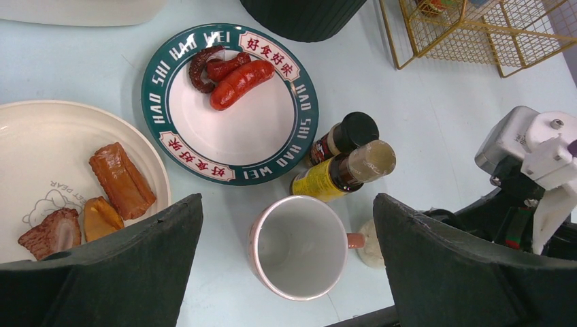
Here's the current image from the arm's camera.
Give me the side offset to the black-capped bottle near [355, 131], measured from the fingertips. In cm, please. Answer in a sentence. The TCP must translate sideways to align with the black-capped bottle near [355, 131], by 6.3cm to the right.
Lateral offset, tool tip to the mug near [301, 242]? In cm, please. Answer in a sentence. The horizontal offset in the image from the tool tip to the mug near [301, 242] is 1.3cm to the right.
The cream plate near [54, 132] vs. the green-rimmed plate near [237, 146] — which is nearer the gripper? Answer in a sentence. Between the cream plate near [54, 132] and the green-rimmed plate near [237, 146], my fingertips are closest to the green-rimmed plate.
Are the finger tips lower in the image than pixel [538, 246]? No.
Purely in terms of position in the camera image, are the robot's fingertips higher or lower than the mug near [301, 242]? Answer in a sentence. The robot's fingertips are higher in the camera image.
